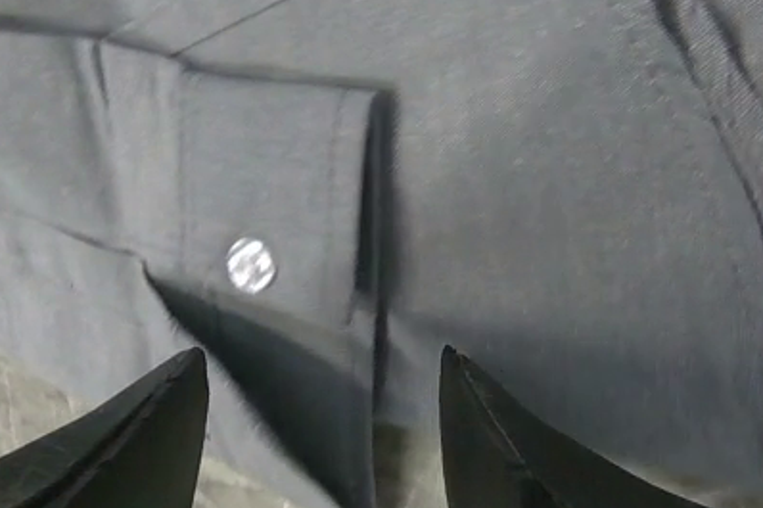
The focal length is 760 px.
1. Check whether the width of the small button is under 3 centimeters.
Yep
2. What's the distance from my viewpoint to the grey cloth at (x=645, y=39), in centimetres? Round it. Number only.
11
